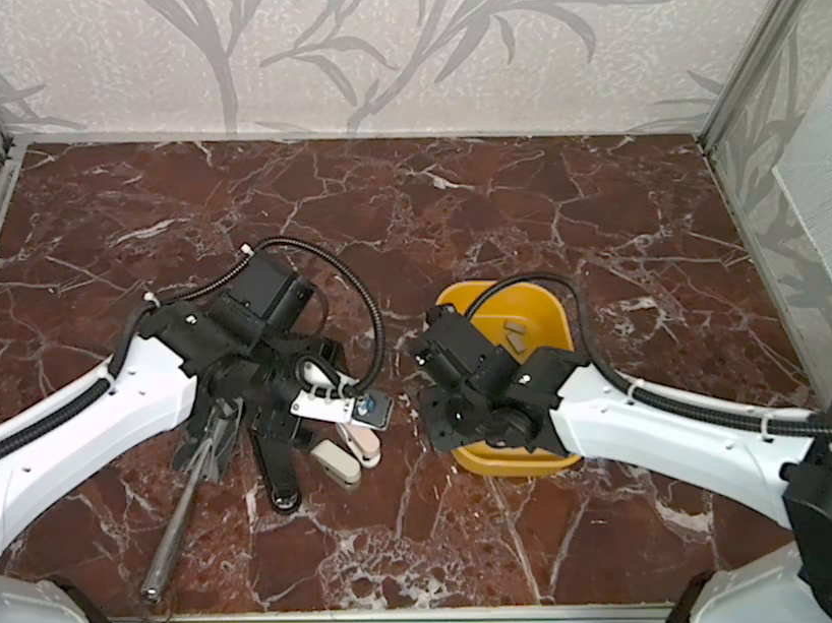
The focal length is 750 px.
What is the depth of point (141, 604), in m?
0.790
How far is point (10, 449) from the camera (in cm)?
46.4
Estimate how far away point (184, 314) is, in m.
0.604
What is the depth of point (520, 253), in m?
1.094
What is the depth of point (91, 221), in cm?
113.5
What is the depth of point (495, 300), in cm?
79.8
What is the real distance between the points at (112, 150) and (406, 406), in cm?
63.6
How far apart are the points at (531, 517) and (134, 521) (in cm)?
45.3
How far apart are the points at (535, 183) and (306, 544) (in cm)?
64.8
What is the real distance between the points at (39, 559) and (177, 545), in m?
0.159
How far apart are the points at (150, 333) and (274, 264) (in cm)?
13.0
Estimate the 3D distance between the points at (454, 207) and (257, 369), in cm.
59.6
